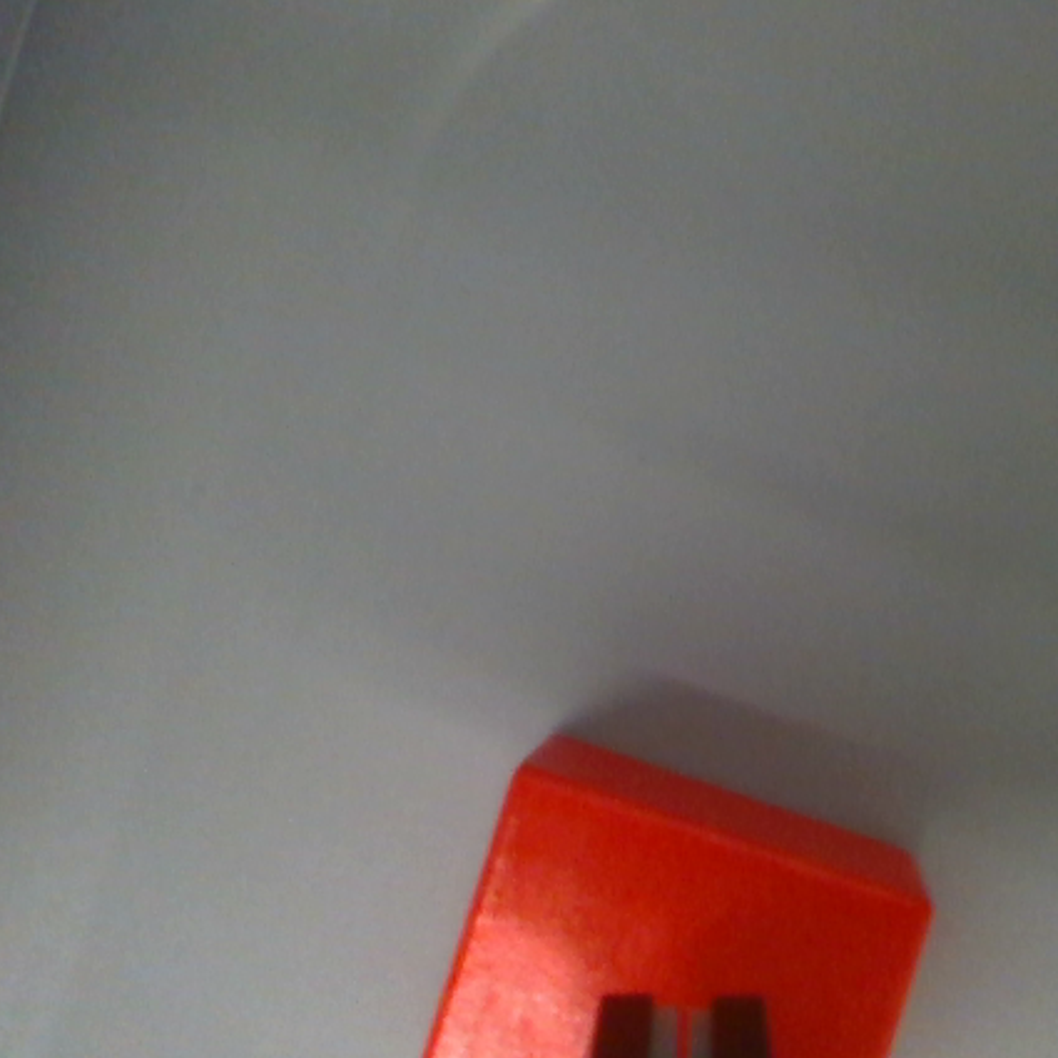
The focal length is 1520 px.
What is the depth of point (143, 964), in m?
0.178
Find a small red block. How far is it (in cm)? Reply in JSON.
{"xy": [636, 877], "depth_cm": 15.3}
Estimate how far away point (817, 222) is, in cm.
17.1
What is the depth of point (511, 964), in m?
0.154
